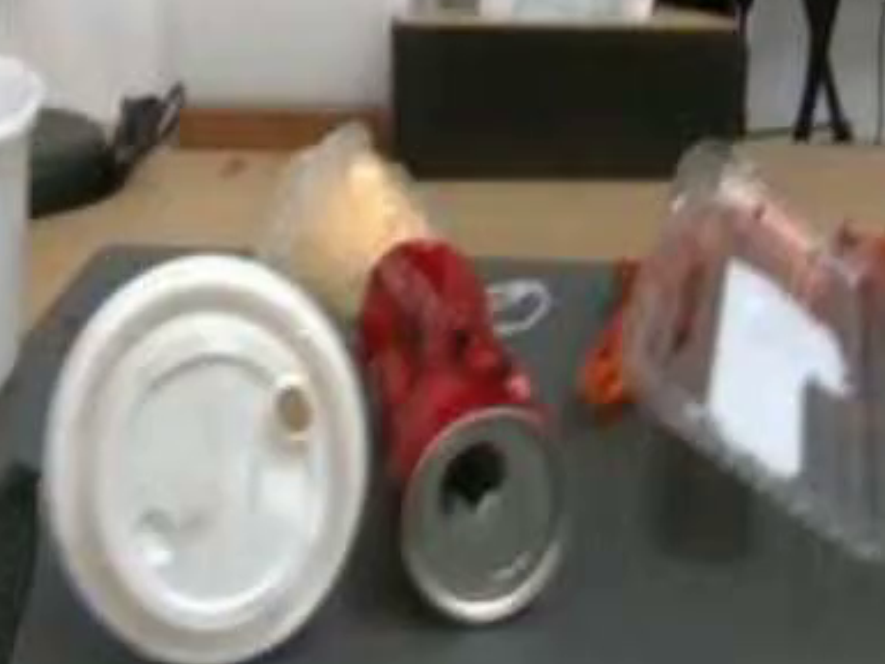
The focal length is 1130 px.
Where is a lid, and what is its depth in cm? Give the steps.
Position in the image: (206, 471)
Edge pixels: (44, 462), (367, 462)
Size in the image = 367 − 44 = 323 px
True size ≈ 8.9 cm
Depth = focal length × true size ÷ size in the image = 1130 × 8.9 ÷ 323 = 31.1 cm
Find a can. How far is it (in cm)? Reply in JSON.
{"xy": [466, 432], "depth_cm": 33.0}
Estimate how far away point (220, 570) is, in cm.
31.0
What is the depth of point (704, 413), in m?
0.34
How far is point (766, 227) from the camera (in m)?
0.49
